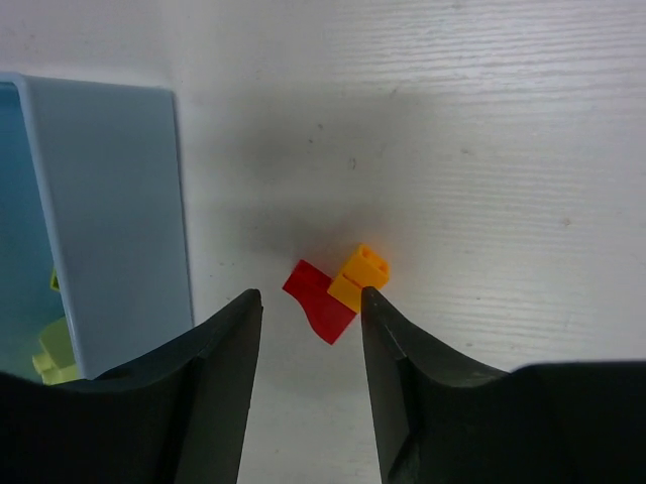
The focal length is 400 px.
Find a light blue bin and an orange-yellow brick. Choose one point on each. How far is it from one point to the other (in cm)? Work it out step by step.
Light blue bin: pixel (91, 168), depth ≈ 11.9 cm
Orange-yellow brick: pixel (364, 269), depth ≈ 15.5 cm
Difference in the image plane ≈ 9.2 cm
Depth difference = 15.5 - 11.9 = 3.6 cm
Straight-line distance = √(difference in the image plane² + depth difference²) = √(9.2² + 3.6²) = 9.9 cm
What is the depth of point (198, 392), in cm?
7.8
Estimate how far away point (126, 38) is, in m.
0.157
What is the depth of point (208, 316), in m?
0.194
